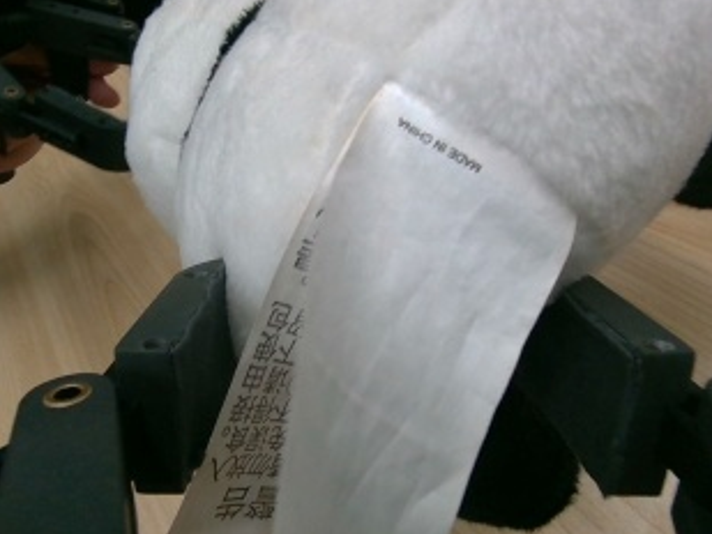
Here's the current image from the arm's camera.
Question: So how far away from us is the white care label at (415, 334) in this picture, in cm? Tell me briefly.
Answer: Roughly 7.0 cm.

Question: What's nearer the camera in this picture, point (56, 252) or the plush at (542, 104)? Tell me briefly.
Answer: Closer: the plush at (542, 104)

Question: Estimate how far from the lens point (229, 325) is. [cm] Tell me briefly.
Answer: Estimated at 9.0 cm.

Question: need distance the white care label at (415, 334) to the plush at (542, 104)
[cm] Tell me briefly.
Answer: I'd say 4.2 cm.

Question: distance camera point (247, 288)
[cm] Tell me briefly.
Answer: I'd say 8.6 cm.

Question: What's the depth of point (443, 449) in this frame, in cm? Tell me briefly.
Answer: 7.1 cm or so.

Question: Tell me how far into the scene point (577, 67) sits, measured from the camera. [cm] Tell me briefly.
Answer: 7.9 cm, roughly.

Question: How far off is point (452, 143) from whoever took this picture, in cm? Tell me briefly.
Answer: The depth is 7.0 cm.

